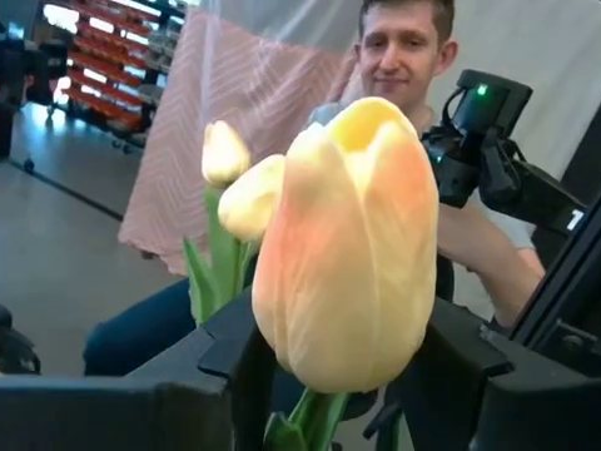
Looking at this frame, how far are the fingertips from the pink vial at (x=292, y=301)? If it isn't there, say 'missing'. missing
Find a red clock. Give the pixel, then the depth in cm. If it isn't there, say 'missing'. missing
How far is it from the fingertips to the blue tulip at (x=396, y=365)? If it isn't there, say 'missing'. missing
